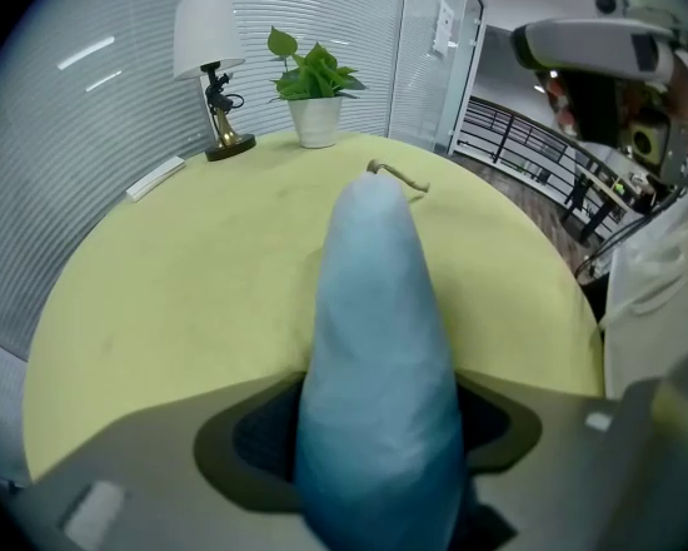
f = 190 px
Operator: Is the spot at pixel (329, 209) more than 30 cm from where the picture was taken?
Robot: no
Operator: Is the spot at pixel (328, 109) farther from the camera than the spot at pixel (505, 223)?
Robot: yes
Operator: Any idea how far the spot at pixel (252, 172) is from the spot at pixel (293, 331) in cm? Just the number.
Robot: 30.2
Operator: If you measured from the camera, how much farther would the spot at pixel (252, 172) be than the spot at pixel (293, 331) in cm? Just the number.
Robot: 16.9
